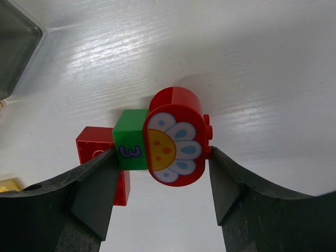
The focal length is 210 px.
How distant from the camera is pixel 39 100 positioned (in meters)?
0.180

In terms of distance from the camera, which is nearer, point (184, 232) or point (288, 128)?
point (288, 128)

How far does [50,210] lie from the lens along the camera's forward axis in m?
0.063

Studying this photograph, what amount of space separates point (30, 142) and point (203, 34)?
0.628ft

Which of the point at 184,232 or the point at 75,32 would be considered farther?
the point at 184,232

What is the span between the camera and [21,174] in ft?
0.727

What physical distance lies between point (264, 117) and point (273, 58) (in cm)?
4.7

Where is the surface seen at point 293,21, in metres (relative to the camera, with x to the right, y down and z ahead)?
(0.082, -0.070, 0.138)

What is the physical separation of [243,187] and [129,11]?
0.135 meters

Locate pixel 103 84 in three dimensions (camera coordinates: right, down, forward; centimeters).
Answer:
(-5.7, -3.3, 16.9)

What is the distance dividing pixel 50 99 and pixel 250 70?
0.553ft

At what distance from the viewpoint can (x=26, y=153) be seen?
209mm

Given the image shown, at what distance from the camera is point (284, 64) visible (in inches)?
5.92

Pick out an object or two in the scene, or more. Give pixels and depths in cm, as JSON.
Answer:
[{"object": "plain red brick", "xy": [91, 147], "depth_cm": 15.3}]

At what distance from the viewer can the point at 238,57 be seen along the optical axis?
15.1cm

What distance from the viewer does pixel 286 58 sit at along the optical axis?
0.487 feet

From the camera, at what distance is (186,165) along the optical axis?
14.1 cm

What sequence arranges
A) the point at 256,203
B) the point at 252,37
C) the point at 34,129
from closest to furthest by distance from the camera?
the point at 256,203 → the point at 252,37 → the point at 34,129
